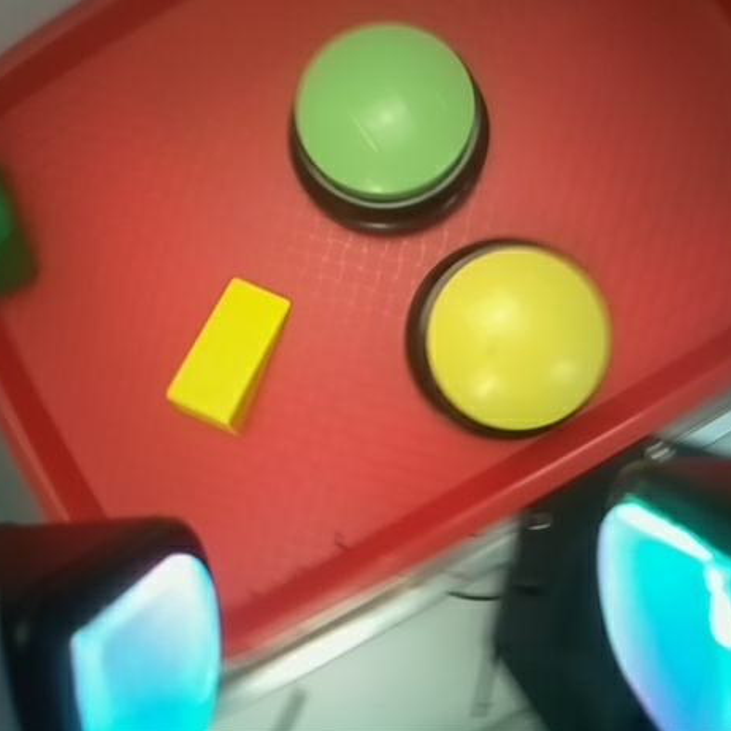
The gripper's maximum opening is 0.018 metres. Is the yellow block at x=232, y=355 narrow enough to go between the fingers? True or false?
false
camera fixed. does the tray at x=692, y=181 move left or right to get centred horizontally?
left
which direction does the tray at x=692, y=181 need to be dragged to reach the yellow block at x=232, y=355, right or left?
left
